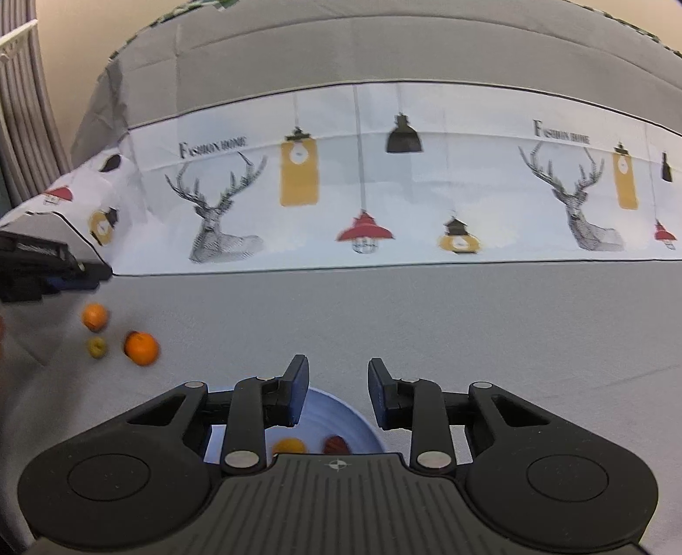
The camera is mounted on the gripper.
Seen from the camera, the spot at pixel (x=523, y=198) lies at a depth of 0.461 meters.
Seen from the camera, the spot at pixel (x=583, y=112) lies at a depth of 0.419 meters.
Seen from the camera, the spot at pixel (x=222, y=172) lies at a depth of 0.518 meters.
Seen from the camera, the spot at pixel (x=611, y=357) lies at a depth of 0.263 meters.
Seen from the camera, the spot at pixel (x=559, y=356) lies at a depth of 0.282 meters.
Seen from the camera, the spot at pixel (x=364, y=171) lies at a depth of 0.486 meters.
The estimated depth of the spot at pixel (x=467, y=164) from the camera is 0.467 meters.
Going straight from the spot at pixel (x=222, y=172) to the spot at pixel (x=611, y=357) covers 0.625 meters.
